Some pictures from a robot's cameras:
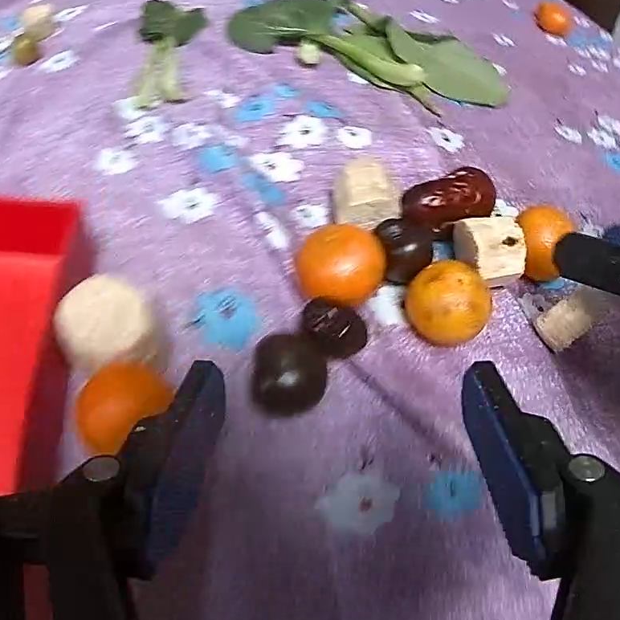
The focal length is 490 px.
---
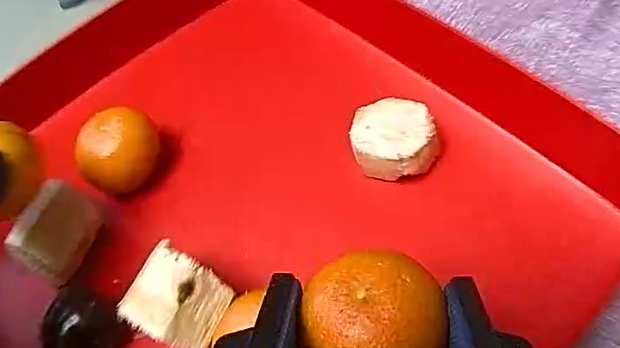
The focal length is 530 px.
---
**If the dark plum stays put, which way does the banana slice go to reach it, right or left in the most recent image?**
left

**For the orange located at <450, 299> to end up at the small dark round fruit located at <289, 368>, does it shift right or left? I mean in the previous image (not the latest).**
left

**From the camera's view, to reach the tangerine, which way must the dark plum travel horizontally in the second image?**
right

